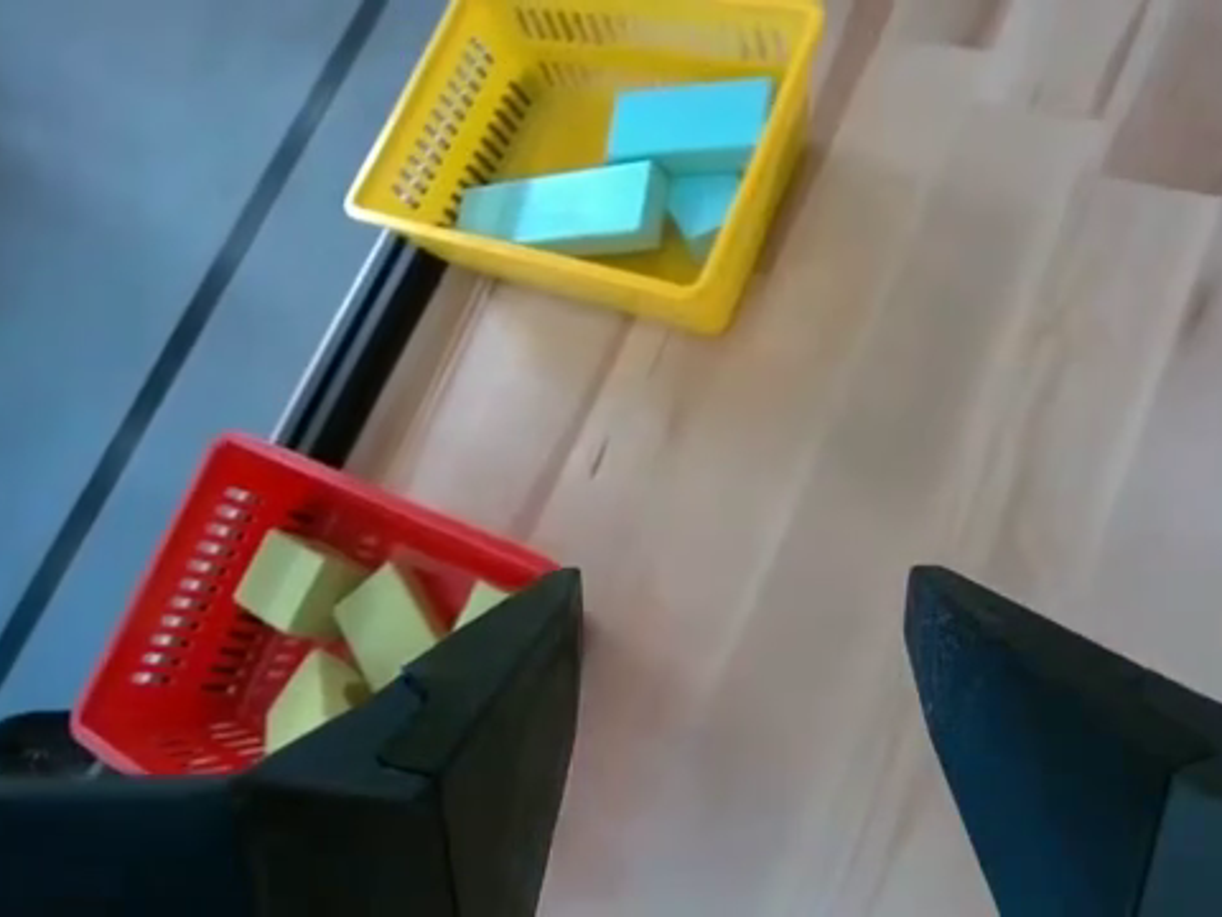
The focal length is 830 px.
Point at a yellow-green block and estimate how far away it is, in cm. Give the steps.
Position in the image: (304, 574)
Edge pixels: (250, 561), (335, 603)
Span in the image = √((335 − 250)² + (603 − 561)²) = 95 px
True span ≈ 3.5 cm
Distance from the camera = focal length × true span ÷ span in the image = 830 × 3.5 ÷ 95 = 30.6 cm
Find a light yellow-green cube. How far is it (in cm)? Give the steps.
Position in the image: (327, 689)
Edge pixels: (269, 714), (351, 668)
Span in the image = √((351 − 269)² + (714 − 668)²) = 94 px
True span ≈ 3.0 cm
Distance from the camera = focal length × true span ÷ span in the image = 830 × 3.0 ÷ 94 = 26.5 cm
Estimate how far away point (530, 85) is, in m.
0.357
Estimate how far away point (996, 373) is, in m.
0.271
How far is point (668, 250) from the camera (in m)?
0.320
